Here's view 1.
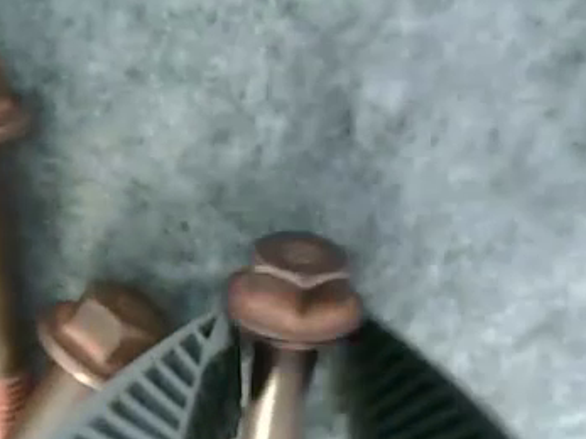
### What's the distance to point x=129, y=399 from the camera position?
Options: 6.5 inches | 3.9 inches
3.9 inches

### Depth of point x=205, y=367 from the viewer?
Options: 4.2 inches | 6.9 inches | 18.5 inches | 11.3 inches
4.2 inches

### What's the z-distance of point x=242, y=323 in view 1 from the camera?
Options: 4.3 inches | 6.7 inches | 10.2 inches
4.3 inches

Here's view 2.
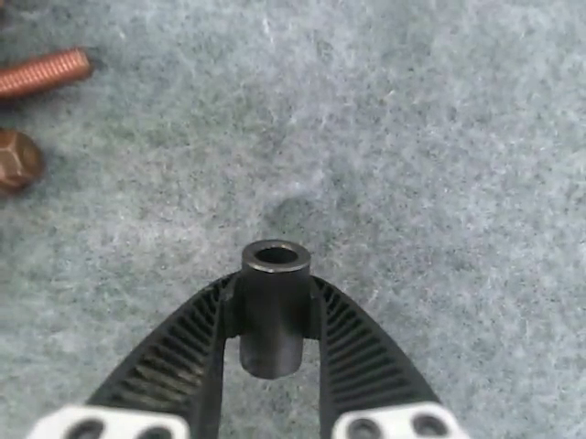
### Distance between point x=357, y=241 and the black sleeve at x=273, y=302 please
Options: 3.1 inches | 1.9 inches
1.9 inches

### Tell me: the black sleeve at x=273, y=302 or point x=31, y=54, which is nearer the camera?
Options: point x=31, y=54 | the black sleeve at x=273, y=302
the black sleeve at x=273, y=302

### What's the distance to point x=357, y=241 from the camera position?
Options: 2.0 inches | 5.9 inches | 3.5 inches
5.9 inches

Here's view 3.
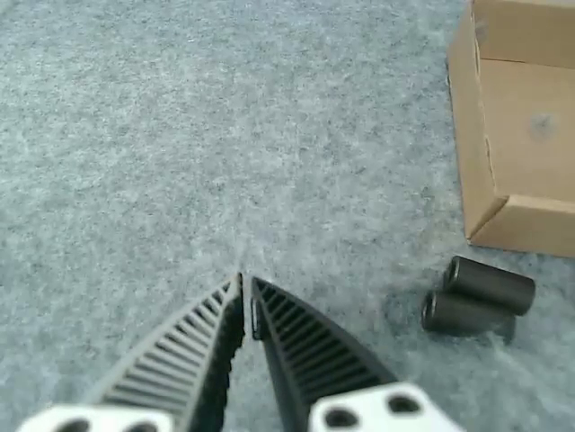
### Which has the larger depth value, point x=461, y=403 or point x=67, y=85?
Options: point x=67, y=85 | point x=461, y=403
point x=67, y=85

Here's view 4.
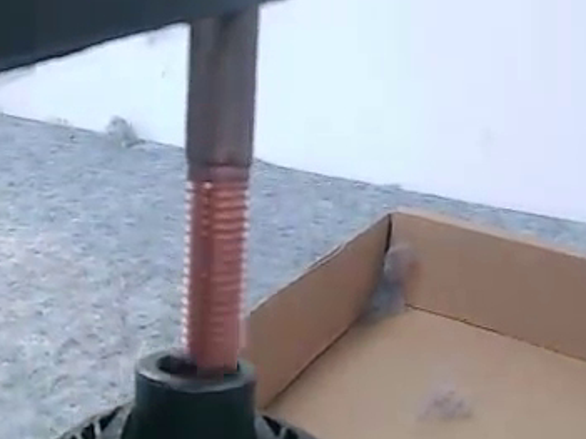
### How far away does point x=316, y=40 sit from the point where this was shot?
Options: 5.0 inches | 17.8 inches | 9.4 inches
17.8 inches

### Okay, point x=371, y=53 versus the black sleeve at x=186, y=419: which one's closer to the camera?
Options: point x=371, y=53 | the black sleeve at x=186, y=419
the black sleeve at x=186, y=419

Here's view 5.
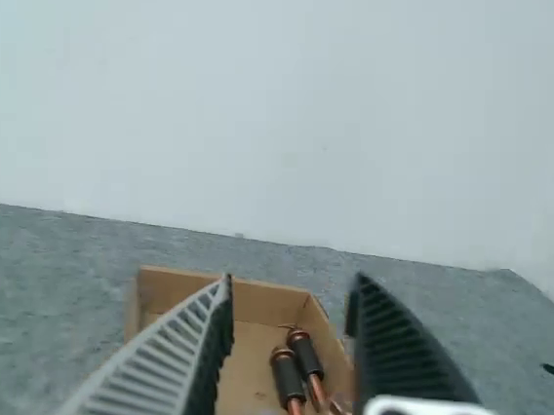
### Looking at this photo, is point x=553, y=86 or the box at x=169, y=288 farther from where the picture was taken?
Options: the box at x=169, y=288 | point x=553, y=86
point x=553, y=86

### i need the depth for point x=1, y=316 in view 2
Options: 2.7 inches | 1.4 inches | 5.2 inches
5.2 inches

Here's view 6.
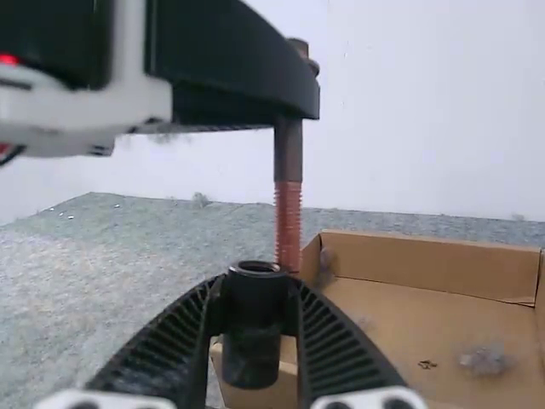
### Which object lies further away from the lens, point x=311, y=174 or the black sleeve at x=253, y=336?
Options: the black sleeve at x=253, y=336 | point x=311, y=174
point x=311, y=174

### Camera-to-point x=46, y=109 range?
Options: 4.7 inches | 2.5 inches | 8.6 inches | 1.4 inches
2.5 inches

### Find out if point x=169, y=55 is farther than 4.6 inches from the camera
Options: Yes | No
No

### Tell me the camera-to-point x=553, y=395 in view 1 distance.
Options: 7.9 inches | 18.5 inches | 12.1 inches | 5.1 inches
5.1 inches

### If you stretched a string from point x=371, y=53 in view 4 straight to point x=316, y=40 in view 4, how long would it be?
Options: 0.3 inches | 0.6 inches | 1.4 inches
1.4 inches

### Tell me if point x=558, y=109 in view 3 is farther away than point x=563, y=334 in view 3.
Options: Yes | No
Yes

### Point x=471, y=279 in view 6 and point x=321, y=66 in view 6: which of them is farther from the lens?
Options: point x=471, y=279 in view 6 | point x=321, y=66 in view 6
point x=321, y=66 in view 6

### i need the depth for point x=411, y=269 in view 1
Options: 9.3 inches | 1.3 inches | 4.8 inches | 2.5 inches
4.8 inches

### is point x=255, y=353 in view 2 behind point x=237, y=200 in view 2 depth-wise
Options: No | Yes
No

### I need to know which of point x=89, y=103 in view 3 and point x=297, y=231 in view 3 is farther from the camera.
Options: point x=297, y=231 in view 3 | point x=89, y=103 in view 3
point x=89, y=103 in view 3

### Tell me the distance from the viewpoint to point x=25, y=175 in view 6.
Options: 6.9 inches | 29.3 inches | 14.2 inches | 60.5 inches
29.3 inches

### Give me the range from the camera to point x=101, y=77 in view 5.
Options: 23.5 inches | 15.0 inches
15.0 inches

